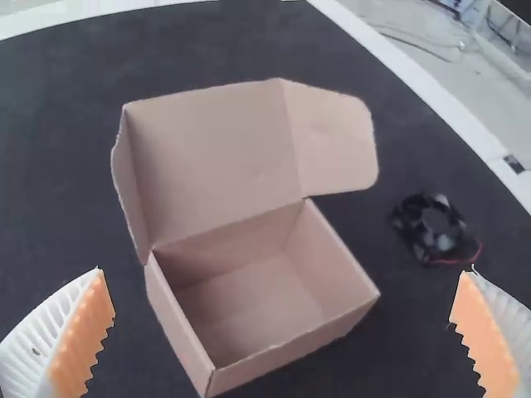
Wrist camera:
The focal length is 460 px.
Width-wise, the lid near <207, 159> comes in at 125 millimetres.
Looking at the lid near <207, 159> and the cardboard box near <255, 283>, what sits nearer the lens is the lid.
